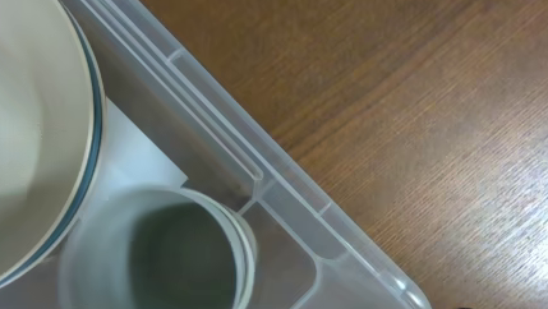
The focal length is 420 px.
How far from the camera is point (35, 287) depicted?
0.27 metres

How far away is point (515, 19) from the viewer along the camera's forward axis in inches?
12.29

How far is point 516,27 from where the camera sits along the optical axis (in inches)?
12.26

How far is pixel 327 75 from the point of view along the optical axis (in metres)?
0.30

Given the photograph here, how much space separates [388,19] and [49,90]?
23.3 cm

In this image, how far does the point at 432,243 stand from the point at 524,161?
3.59 inches

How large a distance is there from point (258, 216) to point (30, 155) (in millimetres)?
150

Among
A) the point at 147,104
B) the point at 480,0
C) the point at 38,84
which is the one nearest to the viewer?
the point at 38,84

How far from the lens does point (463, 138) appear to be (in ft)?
0.99

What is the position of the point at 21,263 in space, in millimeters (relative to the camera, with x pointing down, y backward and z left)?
(55, -203, 127)

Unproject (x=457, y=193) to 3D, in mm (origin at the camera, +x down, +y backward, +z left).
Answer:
(28, -297, -132)

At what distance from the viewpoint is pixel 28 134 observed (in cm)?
25.7

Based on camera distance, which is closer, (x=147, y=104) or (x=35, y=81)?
(x=35, y=81)

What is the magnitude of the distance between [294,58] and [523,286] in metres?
0.23

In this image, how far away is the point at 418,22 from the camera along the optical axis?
308 mm

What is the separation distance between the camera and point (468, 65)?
0.31m

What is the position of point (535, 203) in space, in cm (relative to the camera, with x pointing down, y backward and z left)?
(3.6, -29.9, -19.1)

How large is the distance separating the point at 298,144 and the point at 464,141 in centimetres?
12.1

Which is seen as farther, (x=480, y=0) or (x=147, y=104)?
(x=480, y=0)

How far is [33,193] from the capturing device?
25.2 cm

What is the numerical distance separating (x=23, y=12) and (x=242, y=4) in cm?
13.7

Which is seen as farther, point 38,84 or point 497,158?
point 497,158

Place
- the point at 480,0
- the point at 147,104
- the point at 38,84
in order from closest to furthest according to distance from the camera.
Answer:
the point at 38,84
the point at 147,104
the point at 480,0
